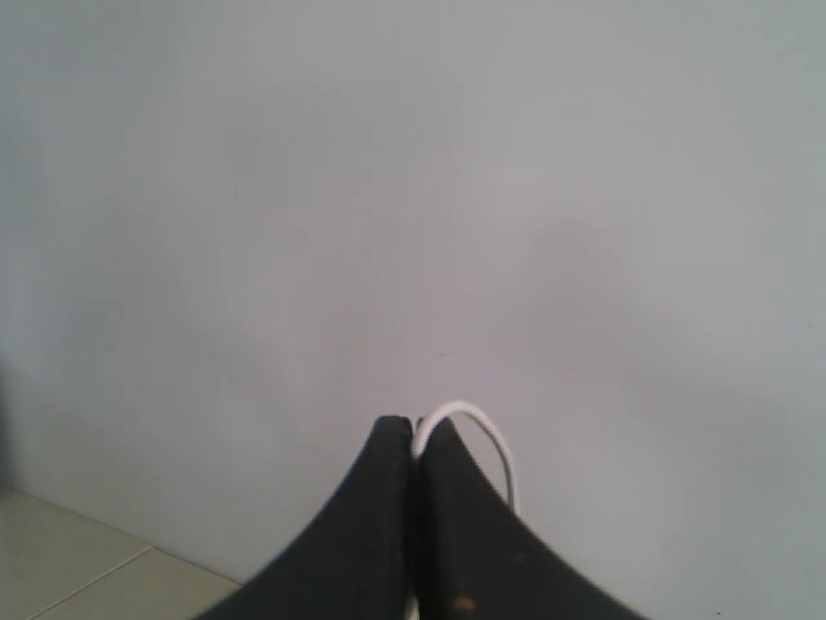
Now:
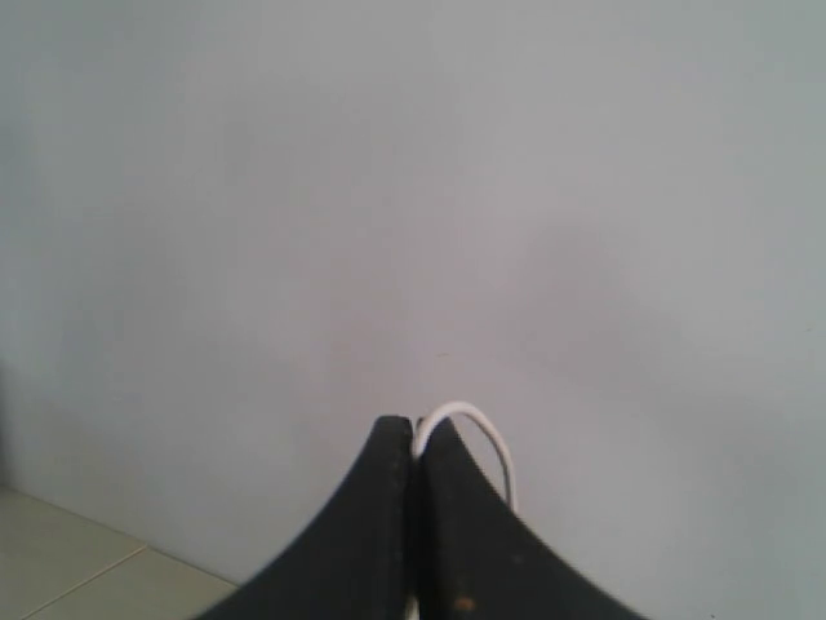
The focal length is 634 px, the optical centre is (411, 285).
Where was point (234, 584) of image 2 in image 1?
[237, 582]
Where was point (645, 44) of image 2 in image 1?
[644, 42]
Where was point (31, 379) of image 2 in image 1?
[33, 380]
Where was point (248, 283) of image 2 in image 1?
[248, 283]
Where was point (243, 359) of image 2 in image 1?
[244, 359]
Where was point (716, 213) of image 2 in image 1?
[716, 211]
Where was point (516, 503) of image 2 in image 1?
[518, 502]
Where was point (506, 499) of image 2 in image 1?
[507, 499]
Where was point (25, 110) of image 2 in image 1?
[24, 111]
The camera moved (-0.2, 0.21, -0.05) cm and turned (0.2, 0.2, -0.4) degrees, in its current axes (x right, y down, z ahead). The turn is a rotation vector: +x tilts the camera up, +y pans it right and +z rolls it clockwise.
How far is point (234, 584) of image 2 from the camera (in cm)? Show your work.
Match in image 1: (237, 582)
Lens distortion: small
Without the rotation = (237, 582) rotated by (-0.2, -0.2, 0.4) degrees = (232, 584)
Disparity in x = 232 - 234 = -2 px, too small to triangulate
Depth ≈ 85.7 cm
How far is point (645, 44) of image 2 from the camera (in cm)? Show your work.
Match in image 1: (644, 42)
Lens distortion: small
Without the rotation = (644, 42) rotated by (-0.2, -0.2, 0.4) degrees = (643, 46)
Disparity in x = 643 - 645 = -2 px, too small to triangulate
Depth ≈ 46.0 cm
